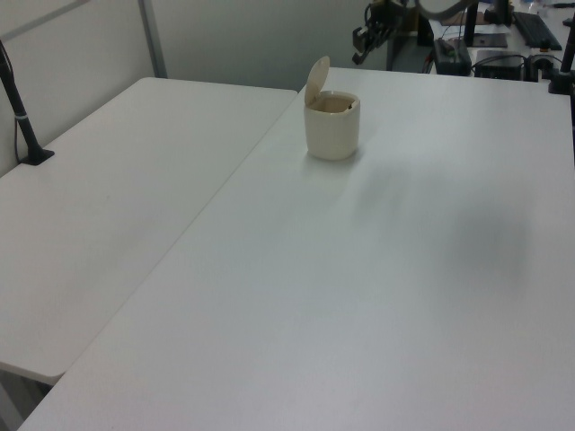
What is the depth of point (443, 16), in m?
0.964
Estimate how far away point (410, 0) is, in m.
1.075
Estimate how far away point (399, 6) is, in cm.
111.3
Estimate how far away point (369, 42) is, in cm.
118.4
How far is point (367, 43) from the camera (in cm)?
118.9
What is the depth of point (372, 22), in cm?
113.7
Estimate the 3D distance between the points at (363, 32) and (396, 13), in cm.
7.7
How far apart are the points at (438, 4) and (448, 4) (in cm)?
1.7
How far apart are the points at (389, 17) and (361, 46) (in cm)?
8.6
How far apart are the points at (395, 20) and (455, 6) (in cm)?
19.6
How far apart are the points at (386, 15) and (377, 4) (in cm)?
3.0
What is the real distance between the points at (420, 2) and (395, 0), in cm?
12.4
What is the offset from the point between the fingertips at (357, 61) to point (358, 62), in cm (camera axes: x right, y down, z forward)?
0.0, 0.6, -1.3
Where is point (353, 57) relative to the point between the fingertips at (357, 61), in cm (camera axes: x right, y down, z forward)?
-1.0, -0.3, -1.8
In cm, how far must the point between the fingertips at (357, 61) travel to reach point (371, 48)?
4.8
